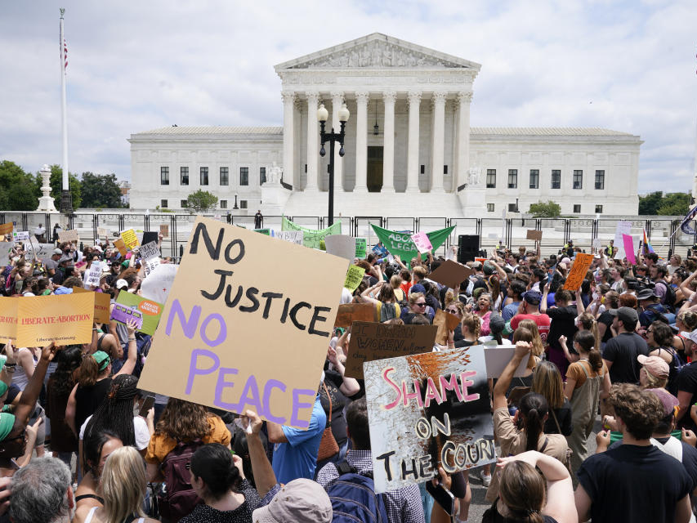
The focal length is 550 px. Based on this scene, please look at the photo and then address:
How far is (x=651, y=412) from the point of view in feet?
9.97

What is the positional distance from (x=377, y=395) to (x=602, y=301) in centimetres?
574

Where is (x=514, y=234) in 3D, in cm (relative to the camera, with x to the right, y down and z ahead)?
(1088, -180, 3571)

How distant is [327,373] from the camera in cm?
487

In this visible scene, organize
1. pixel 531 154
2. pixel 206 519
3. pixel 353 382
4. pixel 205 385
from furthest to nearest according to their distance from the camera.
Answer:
pixel 531 154
pixel 353 382
pixel 205 385
pixel 206 519

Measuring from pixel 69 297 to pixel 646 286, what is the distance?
27.2ft

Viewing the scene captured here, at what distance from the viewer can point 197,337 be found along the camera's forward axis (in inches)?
132

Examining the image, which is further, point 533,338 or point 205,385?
point 533,338

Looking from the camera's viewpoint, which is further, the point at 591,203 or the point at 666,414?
the point at 591,203

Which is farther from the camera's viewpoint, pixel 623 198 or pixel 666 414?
pixel 623 198

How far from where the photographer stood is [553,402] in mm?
4142

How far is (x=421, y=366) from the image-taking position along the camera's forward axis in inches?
123

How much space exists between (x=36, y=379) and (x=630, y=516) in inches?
168

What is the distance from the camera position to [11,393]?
5.04 meters

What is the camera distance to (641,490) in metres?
2.97

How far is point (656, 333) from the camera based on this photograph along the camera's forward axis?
18.1ft

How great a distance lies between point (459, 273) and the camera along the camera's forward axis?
8.98m

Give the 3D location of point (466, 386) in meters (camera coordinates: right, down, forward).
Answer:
(0.70, 0.74, 3.22)

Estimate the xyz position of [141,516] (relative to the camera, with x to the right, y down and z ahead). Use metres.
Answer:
(-1.07, 1.32, 2.83)

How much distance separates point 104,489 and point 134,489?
0.15 metres

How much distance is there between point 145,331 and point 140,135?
6364 centimetres

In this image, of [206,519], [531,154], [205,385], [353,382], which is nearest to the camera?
[206,519]

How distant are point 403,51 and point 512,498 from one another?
177ft
